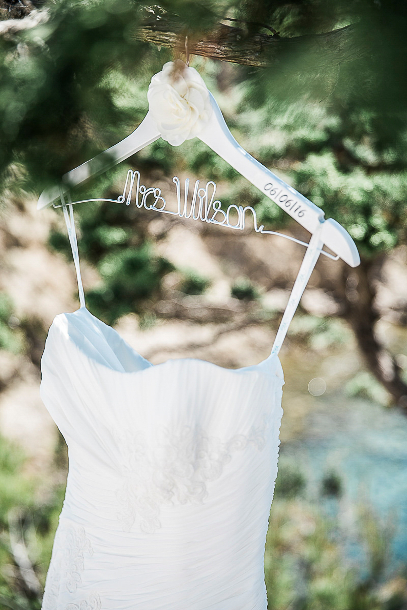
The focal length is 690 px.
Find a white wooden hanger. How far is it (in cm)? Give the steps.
Position in the image: (245, 168)
Edges: (115, 144), (357, 251)
Apparent size = √((357 - 115)² + (251 - 144)²) = 265 px
True size ≈ 32.9 cm
Distance from the camera = focal length × true size / apparent size = 690 × 32.9 / 265 = 85.7 cm
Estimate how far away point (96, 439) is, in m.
0.904
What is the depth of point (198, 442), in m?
0.853
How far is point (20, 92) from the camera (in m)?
0.749
